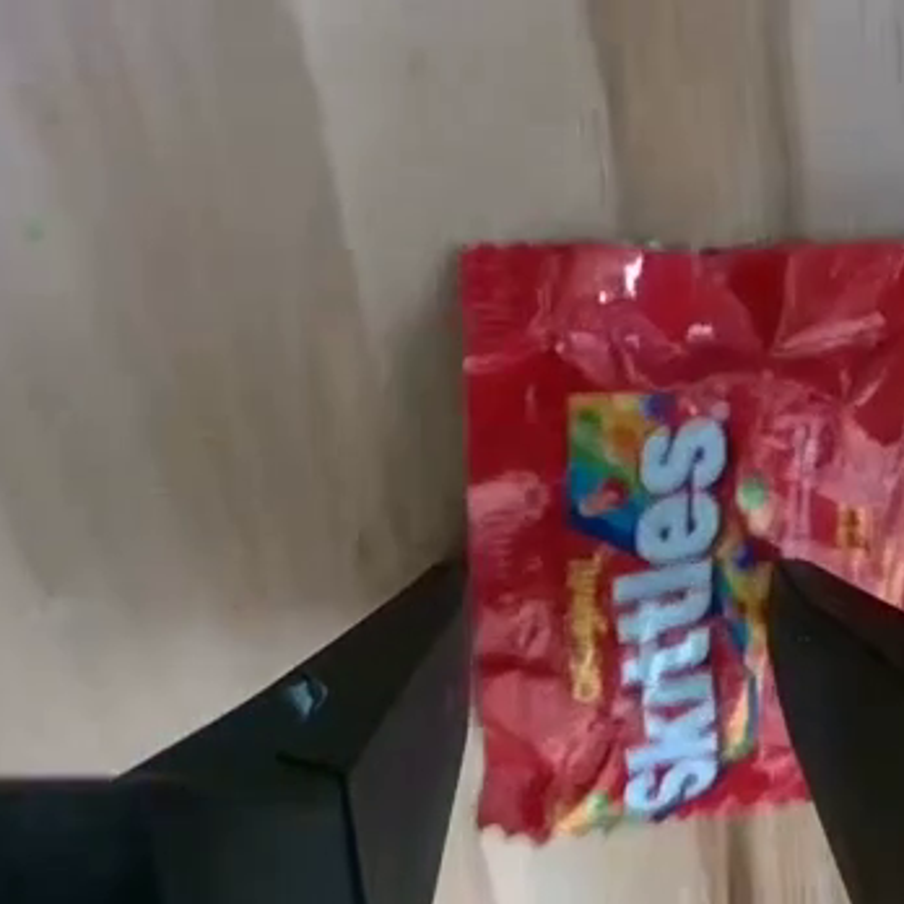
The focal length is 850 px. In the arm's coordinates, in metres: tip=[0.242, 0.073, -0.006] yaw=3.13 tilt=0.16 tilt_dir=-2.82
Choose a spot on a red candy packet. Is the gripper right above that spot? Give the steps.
Red candy packet: at (723, 557)
Going straight down, the gripper lands at: (644, 606)
Gap right in the image ≈ 0.009 m
Gap up in the image ≈ 0.008 m
Image right, in the arm's axes = (cos(yaw), sin(yaw)) = (cos(3.13), sin(3.13)) = (-1.000, 0.012)
Image up, in the arm's axes = (-sin(yaw), cos(yaw)) = (-0.012, -1.000)
Move = gap right · image right + gap up · image up = 0.009 · (-1.000, 0.012) + 0.008 · (-0.012, -1.000) = (-0.009, -0.008) m
New position = tip + move = (0.242, 0.073) + (-0.009, -0.008) = (0.233, 0.065) m
Length of the move = √((-0.009)² + (-0.008)²) = 0.012 m
Lined up (within 0.02 m)? 0.012 < 0.02, so yes
